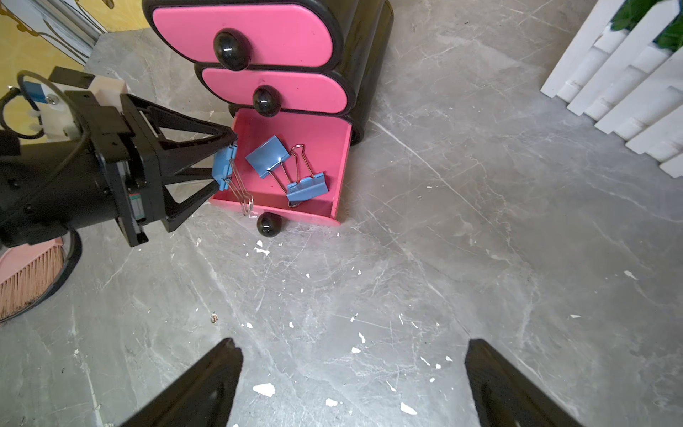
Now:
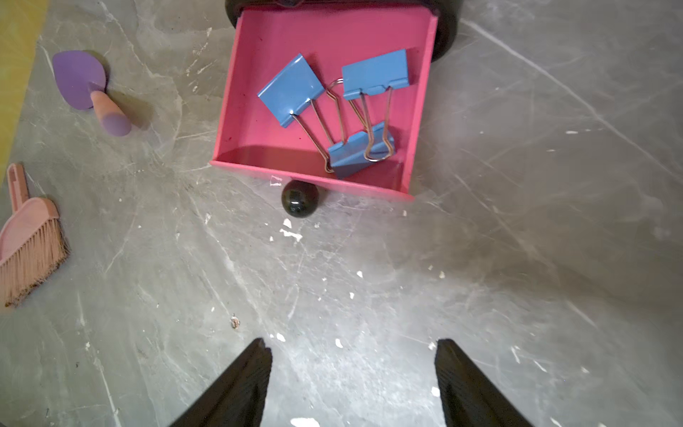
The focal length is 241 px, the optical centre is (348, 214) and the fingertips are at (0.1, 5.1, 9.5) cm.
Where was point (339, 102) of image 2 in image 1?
[297, 158]
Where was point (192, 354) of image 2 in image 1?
[176, 347]
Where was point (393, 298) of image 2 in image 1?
[329, 289]
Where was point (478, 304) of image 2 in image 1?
[380, 289]
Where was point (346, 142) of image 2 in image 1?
[299, 182]
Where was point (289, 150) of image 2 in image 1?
[264, 193]
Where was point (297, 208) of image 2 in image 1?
[267, 230]
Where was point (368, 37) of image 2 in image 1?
[316, 127]
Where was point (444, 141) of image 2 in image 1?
[362, 190]
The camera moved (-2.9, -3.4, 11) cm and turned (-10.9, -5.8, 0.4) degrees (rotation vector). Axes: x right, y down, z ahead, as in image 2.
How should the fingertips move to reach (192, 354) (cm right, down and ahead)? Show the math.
Match in image 1: (176, 347)
Lens distortion: small
Without the rotation = (176, 347) rotated by (10.9, 5.8, -0.4) degrees = (222, 287)
Parallax in y = 287 − 354 = -67 px
Pixels from centre = 287 − 214 = 73 px
Depth = (focal length × move down − pixels from centre × move ahead) / parallax = (241 × (-3.4) − 73 × 11) / (-67) = (-819.4 − 803) / (-67) = -1622.4 / (-67) = 24.2 cm
Right of the camera ≈ -15.7 cm
Down from the camera ≈ 13.2 cm
Offset = (right, down, depth) − fingertips = (-15.7, 13.2, 24.2) − (0.1, 5.1, 9.5) = (-15.8, 8.1, 14.7) cm
Between the fingers? no
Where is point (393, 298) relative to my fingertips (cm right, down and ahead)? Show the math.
Match in image 1: (329, 289)
Lens distortion: small
Without the rotation = (329, 289) rotated by (10.9, 5.8, -0.4) degrees = (354, 241)
Parallax in y = 241 − 298 = -57 px
Pixels from centre = 241 − 214 = 27 px
Depth = (focal length × move down − pixels from centre × move ahead) / parallax = (241 × (-3.4) − 27 × 11) / (-57) = (-819.4 − 297) / (-57) = -1116.4 / (-57) = 19.6 cm
Right of the camera ≈ 3.7 cm
Down from the camera ≈ 6.3 cm
Offset = (right, down, depth) − fingertips = (3.7, 6.3, 19.6) − (0.1, 5.1, 9.5) = (3.6, 1.2, 10.1) cm
Between the fingers? no
